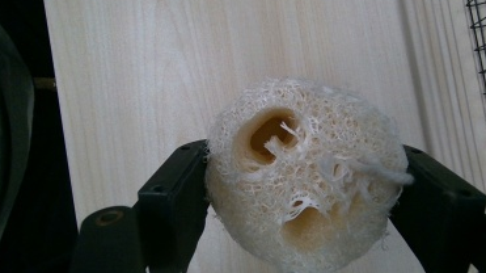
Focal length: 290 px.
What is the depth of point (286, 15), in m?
0.168
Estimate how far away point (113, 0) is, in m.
0.171
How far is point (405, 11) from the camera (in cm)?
16.6
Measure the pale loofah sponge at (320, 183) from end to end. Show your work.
Physical size ≈ 5.9 cm
Edges: (215, 125), (386, 220)
Apparent size = sqrt((386 - 215)^2 + (220 - 125)^2) = 196 px
